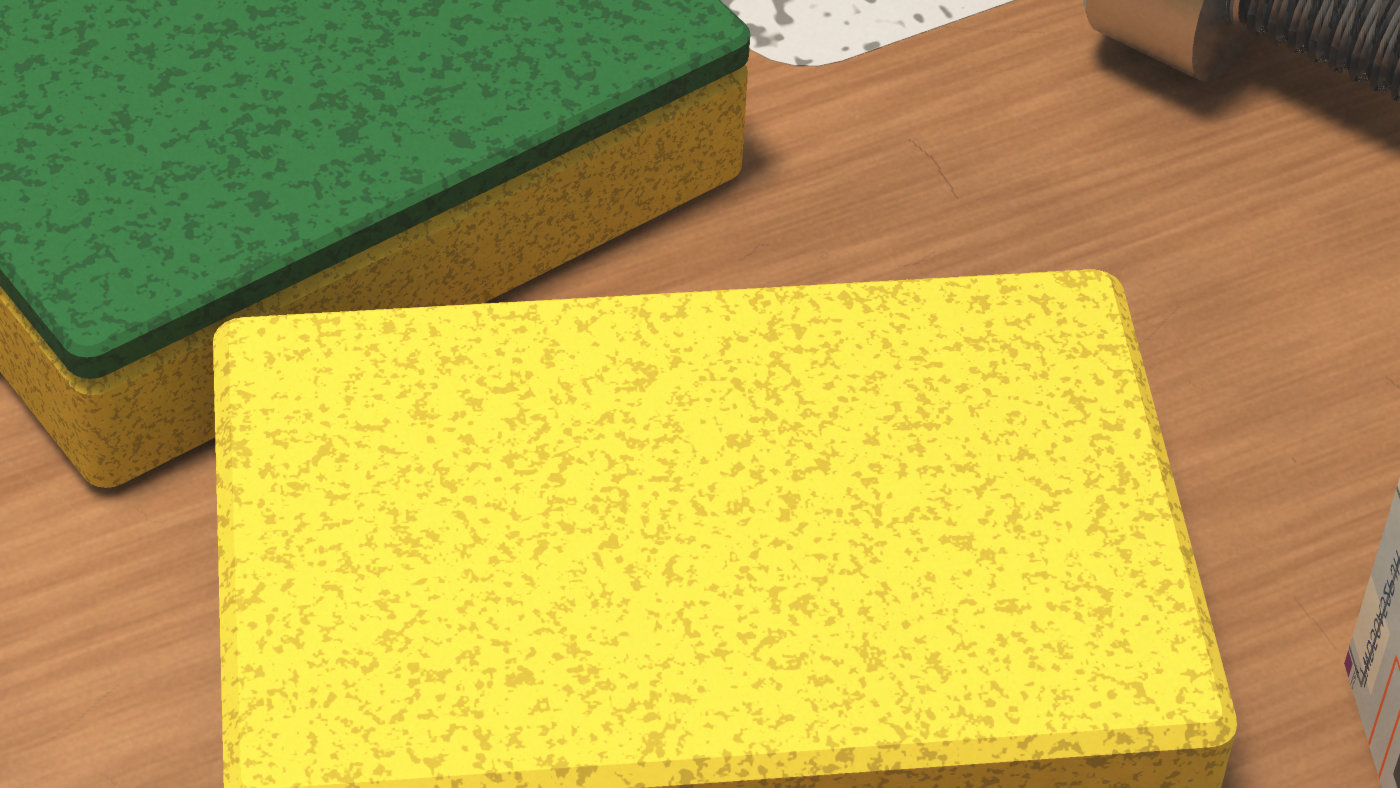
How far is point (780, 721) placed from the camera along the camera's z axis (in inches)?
15.03

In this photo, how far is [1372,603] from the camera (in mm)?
414

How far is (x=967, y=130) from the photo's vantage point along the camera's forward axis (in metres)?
0.489

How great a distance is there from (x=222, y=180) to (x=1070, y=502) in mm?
118

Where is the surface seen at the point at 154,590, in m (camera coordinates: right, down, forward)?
(-0.069, 0.025, 0.429)

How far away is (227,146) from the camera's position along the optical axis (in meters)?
0.442

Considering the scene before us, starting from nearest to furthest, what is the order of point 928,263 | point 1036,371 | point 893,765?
point 893,765 < point 1036,371 < point 928,263

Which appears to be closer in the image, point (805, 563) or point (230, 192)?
point (805, 563)

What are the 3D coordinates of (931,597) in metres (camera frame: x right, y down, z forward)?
(0.027, 0.024, 0.394)

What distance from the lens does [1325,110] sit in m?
0.495

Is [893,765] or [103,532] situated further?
[103,532]

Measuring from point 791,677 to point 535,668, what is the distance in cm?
2.9

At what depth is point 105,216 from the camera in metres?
0.433

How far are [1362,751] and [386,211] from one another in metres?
0.140

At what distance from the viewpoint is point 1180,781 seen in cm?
38.9

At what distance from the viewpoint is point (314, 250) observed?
1.416 ft

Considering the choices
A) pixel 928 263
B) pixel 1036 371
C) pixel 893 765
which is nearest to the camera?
pixel 893 765

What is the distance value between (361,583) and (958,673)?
6.9 centimetres

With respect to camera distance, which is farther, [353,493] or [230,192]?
[230,192]

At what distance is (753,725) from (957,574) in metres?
0.033

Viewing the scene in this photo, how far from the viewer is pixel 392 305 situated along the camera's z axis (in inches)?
17.67

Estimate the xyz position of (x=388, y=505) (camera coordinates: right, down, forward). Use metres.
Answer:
(-0.037, 0.013, 0.400)

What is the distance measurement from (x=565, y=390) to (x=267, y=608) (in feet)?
0.156
